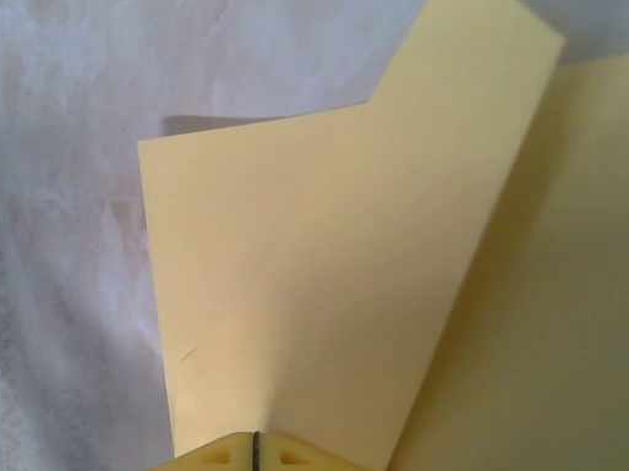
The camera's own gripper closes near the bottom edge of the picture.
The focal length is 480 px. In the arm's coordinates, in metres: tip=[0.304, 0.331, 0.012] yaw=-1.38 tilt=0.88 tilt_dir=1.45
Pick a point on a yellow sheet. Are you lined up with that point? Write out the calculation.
Yellow sheet: pixel (313, 240)
Where the gripper would land if lowered vertically: (273, 451)
Gap right in the image ≈ 0.010 m
Gap up in the image ≈ 0.044 m
Image right, in the arm's axes = (cos(yaw), sin(yaw)) = (cos(-1.38), sin(-1.38)) = (0.190, -0.982)
Image up, in the arm's axes = (-sin(yaw), cos(yaw)) = (0.982, 0.190)
Move = gap right × image right + gap up × image up = 0.010 × (0.190, -0.982) + 0.044 × (0.982, 0.190) = (0.045, -0.001) m
Target = tip + move = (0.304, 0.331) + (0.045, -0.001) = (0.349, 0.330) m
Length of the move = √(0.045² + (-0.001)²) = 0.045 m
Lined up (within 0.02 m)? 0.045 ≥ 0.02, so no
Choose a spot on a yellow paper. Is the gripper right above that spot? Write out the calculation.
Yellow paper: pixel (526, 436)
Where the gripper would land if lowered vertically: (273, 451)
Gap right in the image ≈ 0.045 m
Gap up in the image ≈ 0.023 m
Image right, in the arm's axes = (cos(yaw), sin(yaw)) = (cos(-1.38), sin(-1.38)) = (0.190, -0.982)
Image up, in the arm's axes = (-sin(yaw), cos(yaw)) = (0.982, 0.190)
Move = gap right × image right + gap up × image up = 0.045 × (0.190, -0.982) + 0.023 × (0.982, 0.190) = (0.031, -0.040) m
Target = tip + move = (0.304, 0.331) + (0.031, -0.040) = (0.335, 0.291) m
Length of the move = √(0.031² + (-0.040)²) = 0.051 m
Lined up (within 0.02 m)? 0.051 ≥ 0.02, so no
